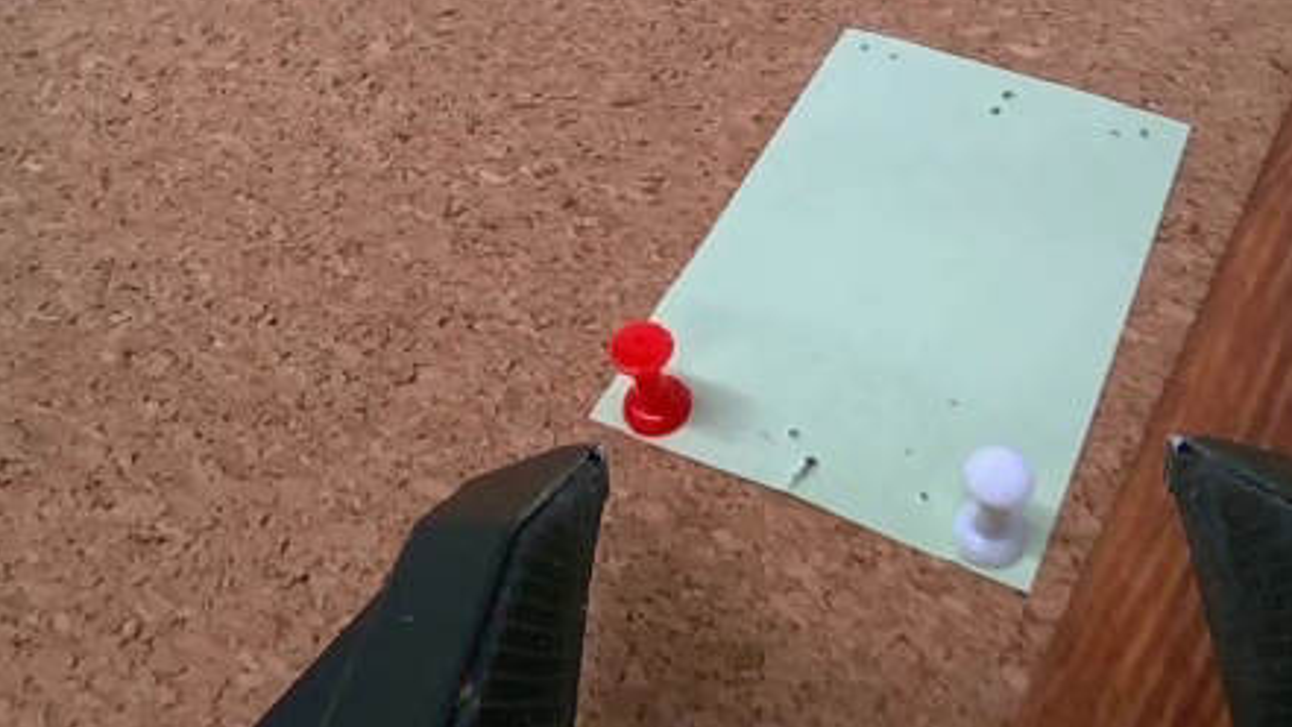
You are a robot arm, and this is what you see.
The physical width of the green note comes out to forty-nine millimetres.
